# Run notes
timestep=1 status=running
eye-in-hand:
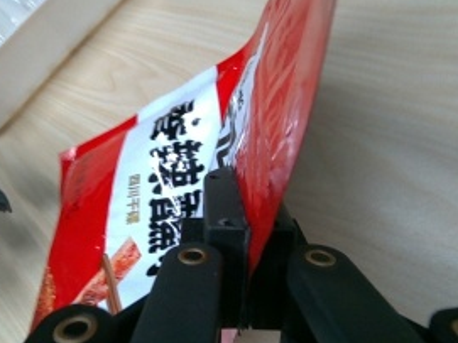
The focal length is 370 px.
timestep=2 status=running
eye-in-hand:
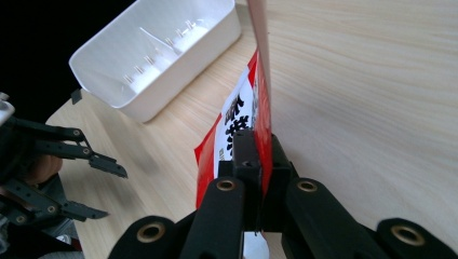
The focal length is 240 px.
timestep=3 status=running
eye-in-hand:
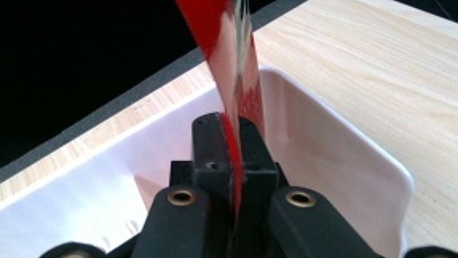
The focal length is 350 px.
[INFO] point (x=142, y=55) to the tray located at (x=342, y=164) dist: 42in
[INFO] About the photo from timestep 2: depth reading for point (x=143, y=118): 13in
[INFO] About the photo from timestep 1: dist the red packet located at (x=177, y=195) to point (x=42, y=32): 8in
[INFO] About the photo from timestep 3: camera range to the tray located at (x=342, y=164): 9in
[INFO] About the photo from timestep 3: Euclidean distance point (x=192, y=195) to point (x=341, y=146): 6in
